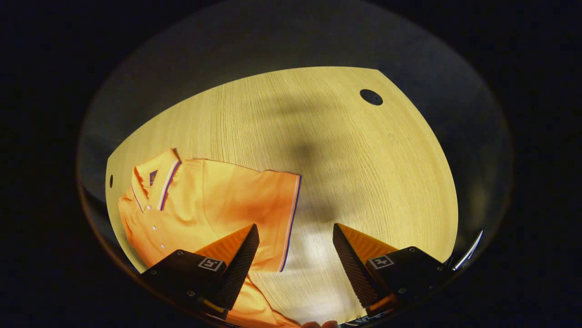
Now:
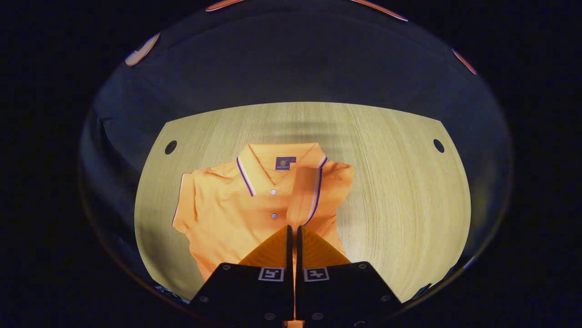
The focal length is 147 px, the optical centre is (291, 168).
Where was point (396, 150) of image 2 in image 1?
[271, 121]
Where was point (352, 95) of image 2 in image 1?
[216, 74]
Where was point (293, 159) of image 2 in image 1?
[156, 173]
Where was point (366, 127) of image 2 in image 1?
[231, 104]
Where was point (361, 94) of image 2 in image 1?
[224, 67]
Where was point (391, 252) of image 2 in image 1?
[277, 275]
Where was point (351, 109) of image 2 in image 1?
[221, 88]
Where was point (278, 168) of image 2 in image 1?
[151, 184]
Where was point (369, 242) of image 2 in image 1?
hidden
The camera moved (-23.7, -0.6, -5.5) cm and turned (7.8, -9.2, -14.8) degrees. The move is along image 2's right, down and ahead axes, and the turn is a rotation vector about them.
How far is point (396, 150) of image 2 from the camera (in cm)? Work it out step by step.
In image 1: (271, 121)
Lens distortion: too large to triangulate
Depth ≈ 29.4 cm
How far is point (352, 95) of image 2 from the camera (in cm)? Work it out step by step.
In image 1: (216, 74)
Lens distortion: too large to triangulate
Depth ≈ 33.8 cm
